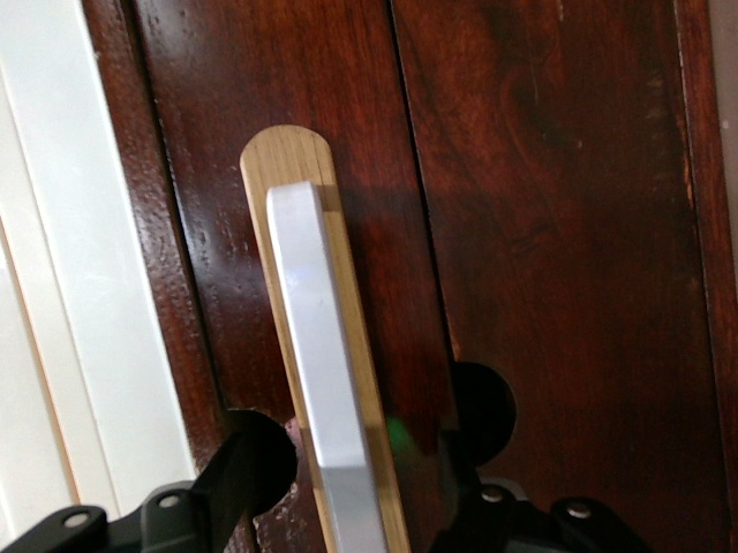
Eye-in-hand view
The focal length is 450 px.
The camera is separated from point (491, 364) by 0.158 m.
The z-distance from the camera to point (187, 364) is 0.150 m.
From point (490, 35) to point (23, 425) it is 0.202 m.
Measured in 3D, the distance from point (520, 297) to point (491, 364) is 0.026 m.
